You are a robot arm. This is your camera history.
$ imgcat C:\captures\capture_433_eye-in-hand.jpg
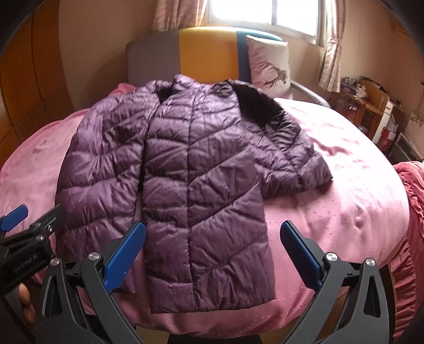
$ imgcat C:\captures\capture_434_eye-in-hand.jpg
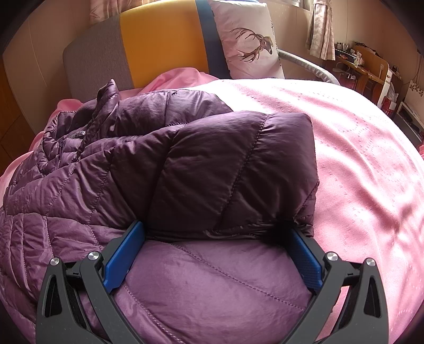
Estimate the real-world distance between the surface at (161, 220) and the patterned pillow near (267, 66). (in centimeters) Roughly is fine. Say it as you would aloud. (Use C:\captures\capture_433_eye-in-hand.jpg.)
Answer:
one hundred six centimetres
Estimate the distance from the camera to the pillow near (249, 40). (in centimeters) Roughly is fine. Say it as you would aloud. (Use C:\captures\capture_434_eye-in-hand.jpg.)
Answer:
fifty-one centimetres
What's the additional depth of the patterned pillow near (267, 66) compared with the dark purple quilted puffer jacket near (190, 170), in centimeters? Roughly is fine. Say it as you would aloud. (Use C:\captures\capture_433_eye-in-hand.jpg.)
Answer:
sixty-two centimetres
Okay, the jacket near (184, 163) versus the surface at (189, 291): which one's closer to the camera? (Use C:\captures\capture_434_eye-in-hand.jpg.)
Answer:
the surface at (189, 291)
